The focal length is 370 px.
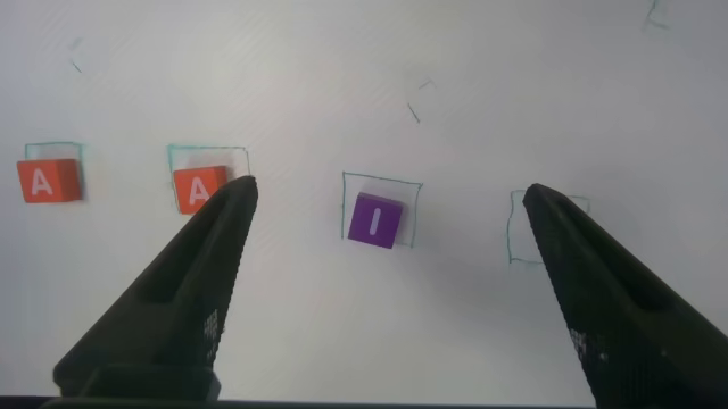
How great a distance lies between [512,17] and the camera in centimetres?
21.9

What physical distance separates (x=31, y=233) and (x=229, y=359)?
17.6 cm

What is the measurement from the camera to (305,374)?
27.9cm

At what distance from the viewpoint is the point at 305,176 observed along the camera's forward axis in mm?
249

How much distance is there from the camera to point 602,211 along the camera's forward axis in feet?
0.782

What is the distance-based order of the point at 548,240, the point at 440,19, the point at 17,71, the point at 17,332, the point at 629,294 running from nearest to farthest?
the point at 629,294, the point at 548,240, the point at 440,19, the point at 17,71, the point at 17,332

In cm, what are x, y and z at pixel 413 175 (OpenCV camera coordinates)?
(3.4, -2.2, 24.3)

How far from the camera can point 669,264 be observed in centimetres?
24.2

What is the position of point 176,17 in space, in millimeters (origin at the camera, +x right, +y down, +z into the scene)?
(-118, -123, 235)

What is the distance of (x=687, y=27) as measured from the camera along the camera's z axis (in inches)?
8.39

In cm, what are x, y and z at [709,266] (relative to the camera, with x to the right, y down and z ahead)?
(22.9, 3.8, 24.0)

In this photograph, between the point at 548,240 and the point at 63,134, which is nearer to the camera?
the point at 548,240

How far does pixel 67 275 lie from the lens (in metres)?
0.278

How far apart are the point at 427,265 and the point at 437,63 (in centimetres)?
13.2

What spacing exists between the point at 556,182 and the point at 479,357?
13.4cm

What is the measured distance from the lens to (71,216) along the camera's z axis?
269mm

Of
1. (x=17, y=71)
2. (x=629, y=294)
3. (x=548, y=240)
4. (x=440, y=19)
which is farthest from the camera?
(x=17, y=71)

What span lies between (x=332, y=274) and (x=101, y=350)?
198 millimetres

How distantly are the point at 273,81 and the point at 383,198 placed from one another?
10.5 cm

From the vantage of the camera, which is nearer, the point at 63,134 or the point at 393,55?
the point at 393,55

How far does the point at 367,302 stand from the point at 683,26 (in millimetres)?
257

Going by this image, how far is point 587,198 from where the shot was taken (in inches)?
9.35

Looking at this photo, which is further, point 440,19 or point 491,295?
point 491,295
